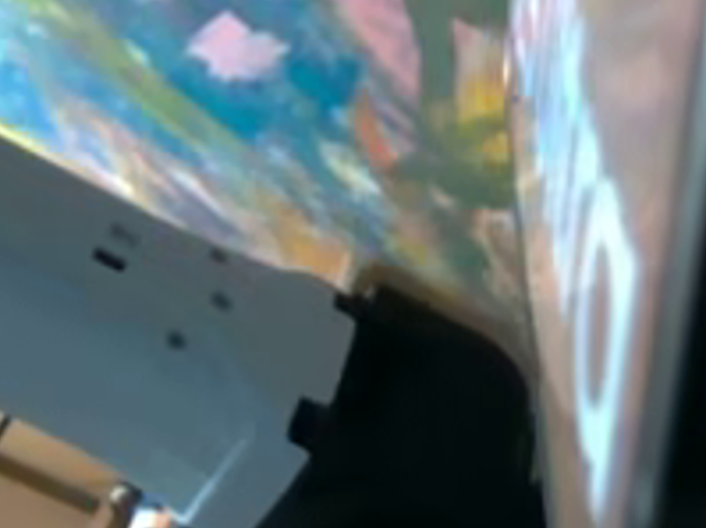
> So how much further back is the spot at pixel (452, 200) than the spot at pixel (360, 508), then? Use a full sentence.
The difference in camera distance, the spot at pixel (452, 200) minus the spot at pixel (360, 508), is 107 cm.
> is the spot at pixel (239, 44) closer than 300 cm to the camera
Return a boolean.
true
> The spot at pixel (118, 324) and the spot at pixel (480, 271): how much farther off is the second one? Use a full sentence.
The extra depth of the spot at pixel (480, 271) over the spot at pixel (118, 324) is 119 cm.
